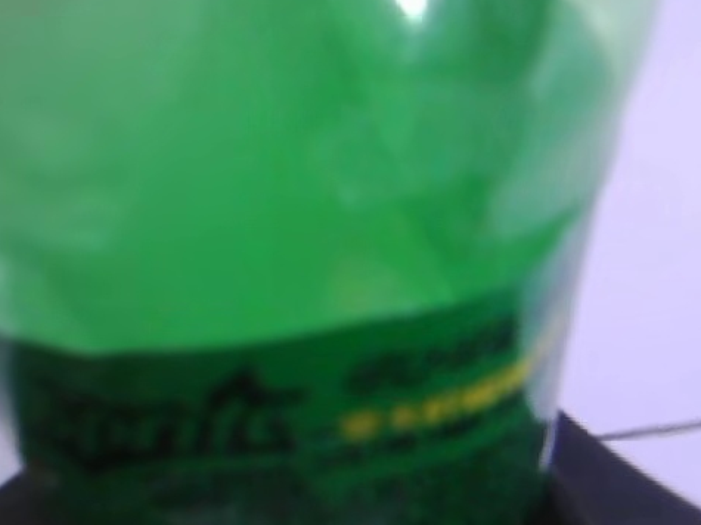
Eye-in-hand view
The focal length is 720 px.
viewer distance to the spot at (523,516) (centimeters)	8.5
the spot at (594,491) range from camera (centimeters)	7.7
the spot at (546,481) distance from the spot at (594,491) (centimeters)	0.5
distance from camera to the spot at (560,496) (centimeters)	7.6
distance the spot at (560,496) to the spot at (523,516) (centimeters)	1.1
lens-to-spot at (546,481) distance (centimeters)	8.0
